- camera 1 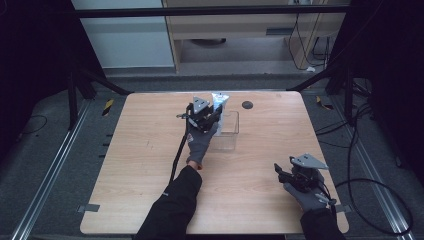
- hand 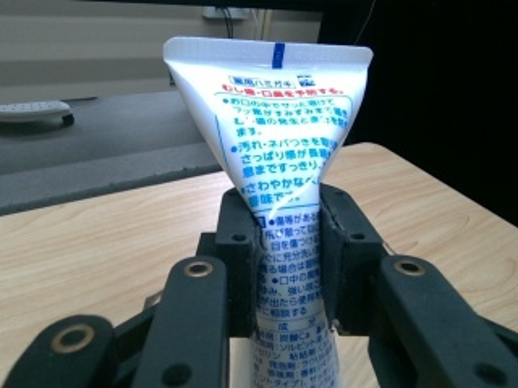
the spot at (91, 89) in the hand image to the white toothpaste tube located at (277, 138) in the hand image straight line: 122.9 cm
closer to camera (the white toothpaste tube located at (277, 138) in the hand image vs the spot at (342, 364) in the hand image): the white toothpaste tube located at (277, 138) in the hand image
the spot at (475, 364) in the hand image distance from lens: 4.9 cm
